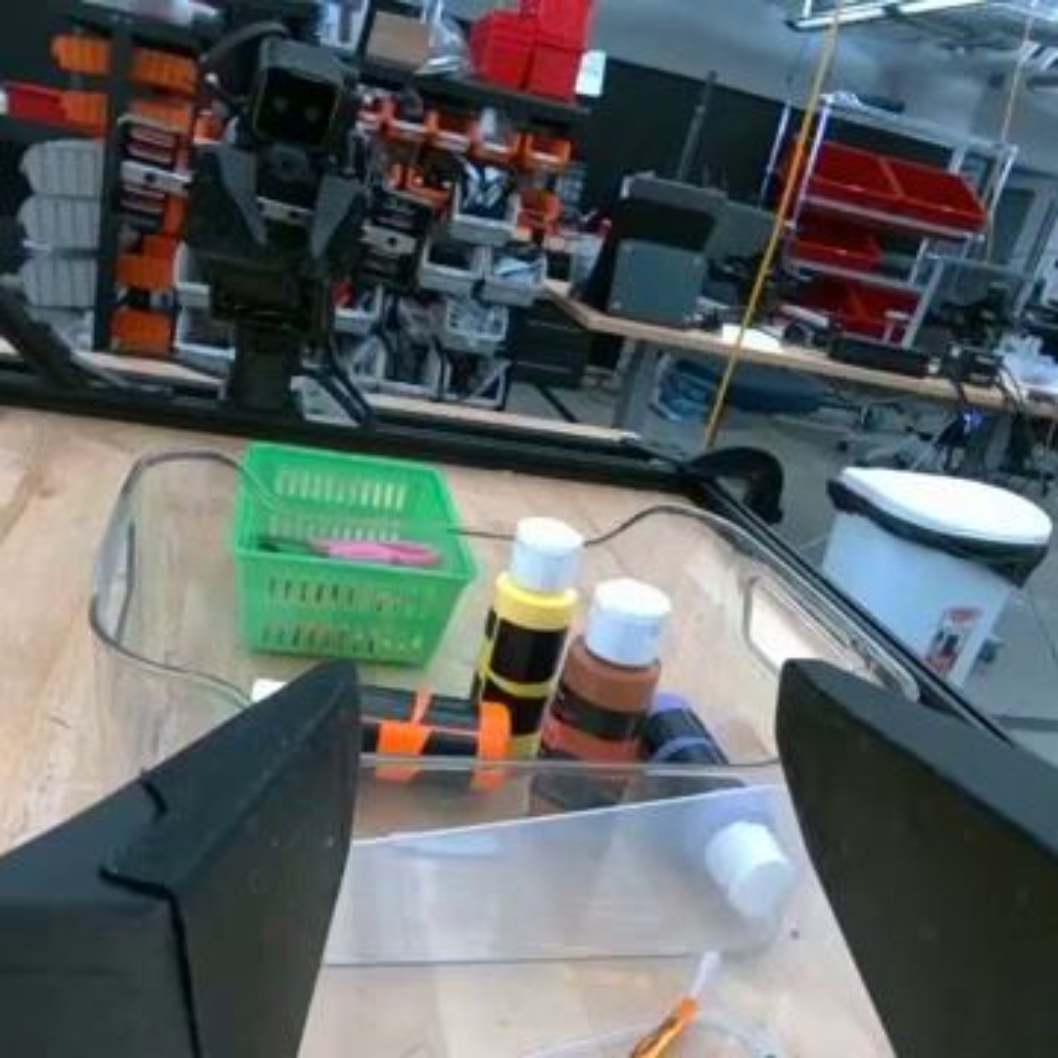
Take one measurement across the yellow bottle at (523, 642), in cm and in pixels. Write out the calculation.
True size ≈ 7.8 cm
Edge pixels: (505, 708), (557, 521)
Size in the image = √((557 − 505)² + (708 − 521)²) = 194 px
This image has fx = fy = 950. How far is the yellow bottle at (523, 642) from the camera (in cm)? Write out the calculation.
Distance from the camera = focal length × true size / size in the image = 950 × 7.8 / 194 = 38.2 cm
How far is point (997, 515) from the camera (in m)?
2.05
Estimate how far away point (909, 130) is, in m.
5.04
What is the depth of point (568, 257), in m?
2.66
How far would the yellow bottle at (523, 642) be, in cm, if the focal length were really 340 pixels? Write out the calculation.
Distance from the camera = focal length × true size / size in the image = 340 × 7.8 / 194 = 13.7 cm
